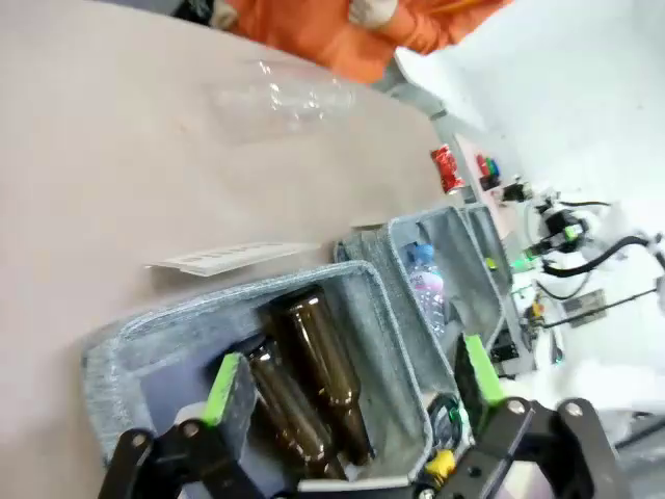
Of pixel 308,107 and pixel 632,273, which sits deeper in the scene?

pixel 632,273

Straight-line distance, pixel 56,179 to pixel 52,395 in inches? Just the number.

6.1

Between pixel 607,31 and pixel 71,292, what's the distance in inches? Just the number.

121.6

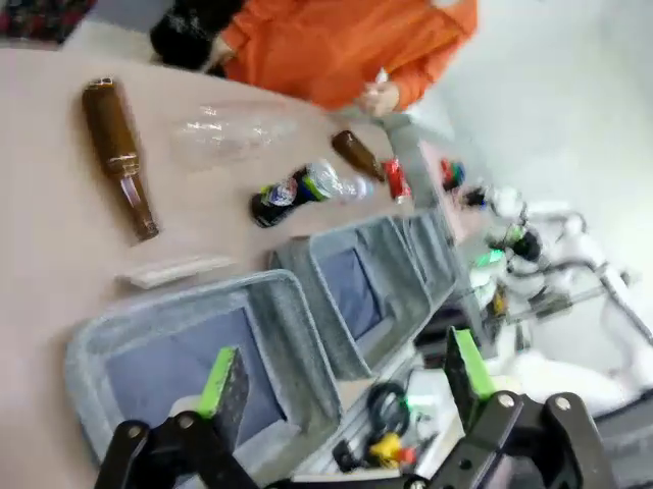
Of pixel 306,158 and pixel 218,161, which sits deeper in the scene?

pixel 306,158

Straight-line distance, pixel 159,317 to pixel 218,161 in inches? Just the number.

10.0

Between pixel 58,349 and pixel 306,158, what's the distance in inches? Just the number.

22.3

